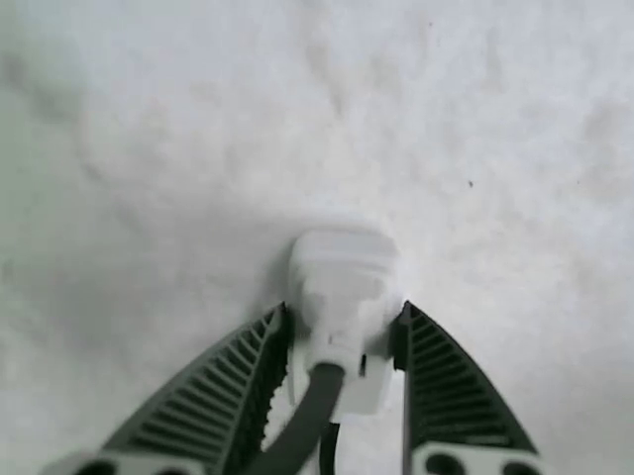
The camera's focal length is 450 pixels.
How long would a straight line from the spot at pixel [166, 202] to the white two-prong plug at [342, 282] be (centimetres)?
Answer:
5.4 centimetres
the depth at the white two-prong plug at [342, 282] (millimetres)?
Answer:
109 millimetres
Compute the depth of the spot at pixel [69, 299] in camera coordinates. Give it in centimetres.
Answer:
13.3 centimetres
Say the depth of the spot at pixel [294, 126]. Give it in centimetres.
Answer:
11.6 centimetres
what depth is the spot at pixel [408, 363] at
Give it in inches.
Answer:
4.0 inches
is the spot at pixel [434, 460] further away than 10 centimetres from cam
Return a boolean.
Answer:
false
